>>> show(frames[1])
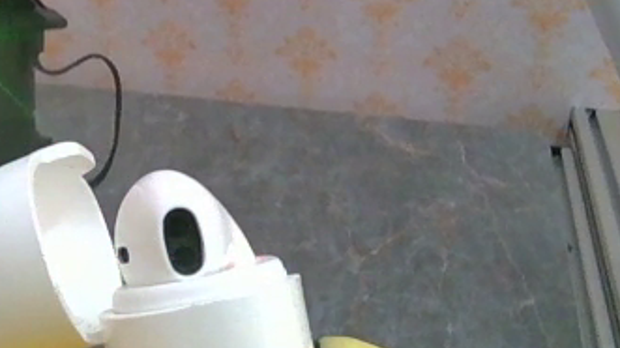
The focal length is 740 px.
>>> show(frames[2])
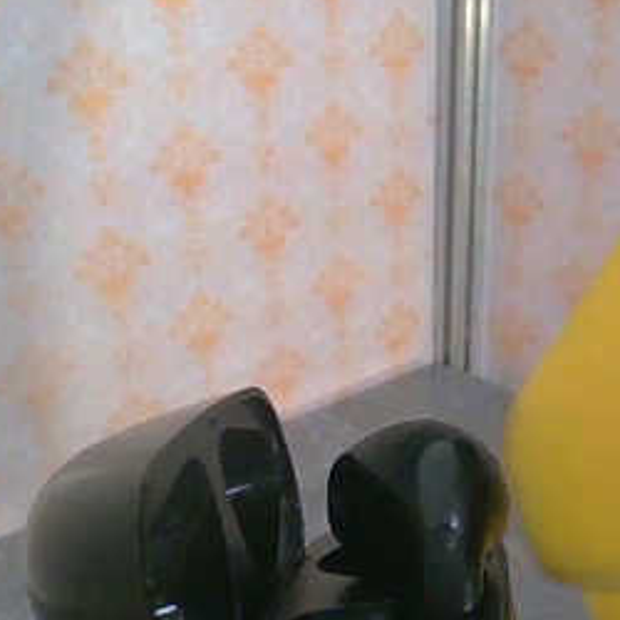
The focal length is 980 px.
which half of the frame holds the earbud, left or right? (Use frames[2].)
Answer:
right
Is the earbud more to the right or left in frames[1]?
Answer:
left
